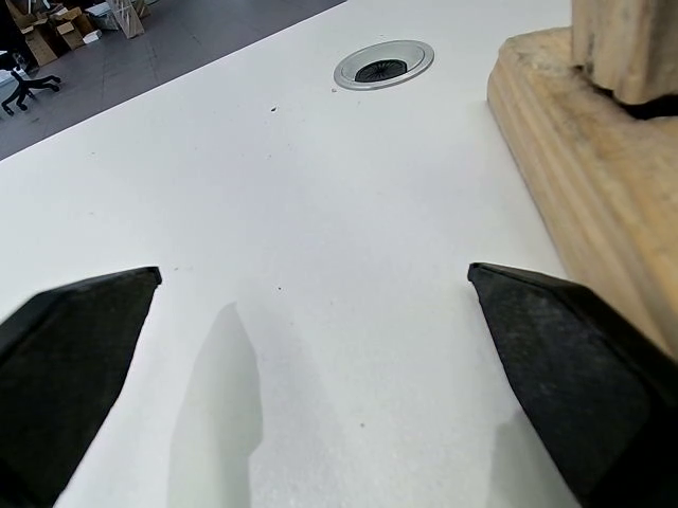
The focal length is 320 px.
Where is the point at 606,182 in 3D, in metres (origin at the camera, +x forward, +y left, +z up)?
(0.087, -0.073, 0.023)

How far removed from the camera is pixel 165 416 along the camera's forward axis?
10.8 cm

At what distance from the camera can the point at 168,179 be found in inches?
7.92

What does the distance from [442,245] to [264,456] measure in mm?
95

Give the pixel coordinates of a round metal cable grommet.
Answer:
(381, 62)

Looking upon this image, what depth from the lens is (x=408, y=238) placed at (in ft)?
0.43

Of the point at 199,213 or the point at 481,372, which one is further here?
the point at 199,213

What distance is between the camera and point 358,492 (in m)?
0.09

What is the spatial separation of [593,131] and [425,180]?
63mm

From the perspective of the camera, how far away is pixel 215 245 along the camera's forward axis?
15.5 cm

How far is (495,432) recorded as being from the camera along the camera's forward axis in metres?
0.09

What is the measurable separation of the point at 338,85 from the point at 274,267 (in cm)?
15.9

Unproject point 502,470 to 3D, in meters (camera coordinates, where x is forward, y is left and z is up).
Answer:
(0.081, -0.042, -0.051)

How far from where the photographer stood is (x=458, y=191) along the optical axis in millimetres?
140

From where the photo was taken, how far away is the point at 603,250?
0.09 m

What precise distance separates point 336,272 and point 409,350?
0.140 ft

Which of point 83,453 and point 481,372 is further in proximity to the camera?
point 481,372

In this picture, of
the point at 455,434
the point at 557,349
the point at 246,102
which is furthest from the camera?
the point at 246,102
